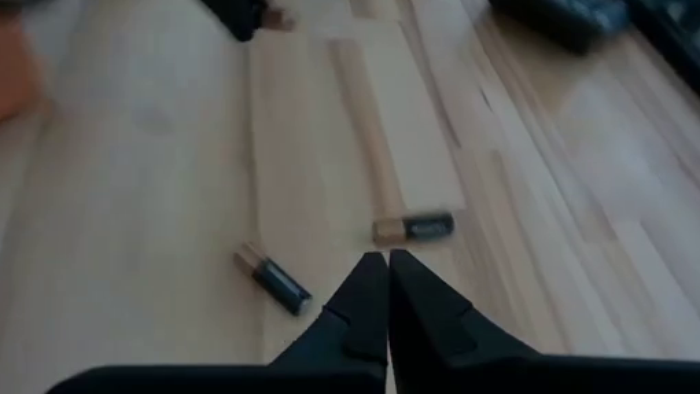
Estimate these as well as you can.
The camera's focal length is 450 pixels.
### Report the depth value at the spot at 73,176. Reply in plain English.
The spot at 73,176 sits about 26.5 centimeters away.

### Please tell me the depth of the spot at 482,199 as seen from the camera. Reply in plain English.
It's roughly 30.1 centimeters from the lens.

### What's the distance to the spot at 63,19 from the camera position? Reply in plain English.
It's roughly 34.8 centimeters from the lens.

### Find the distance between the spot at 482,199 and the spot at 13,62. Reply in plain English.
The distance is about 30.5 centimeters.

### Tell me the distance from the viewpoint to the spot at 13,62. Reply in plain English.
Close to 26.1 centimeters.

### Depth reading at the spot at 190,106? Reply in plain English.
The spot at 190,106 sits about 31.2 centimeters away.

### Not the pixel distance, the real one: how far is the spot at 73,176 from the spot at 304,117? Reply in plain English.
approx 15.3 centimeters

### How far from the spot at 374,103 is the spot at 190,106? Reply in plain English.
I'd say 13.4 centimeters.

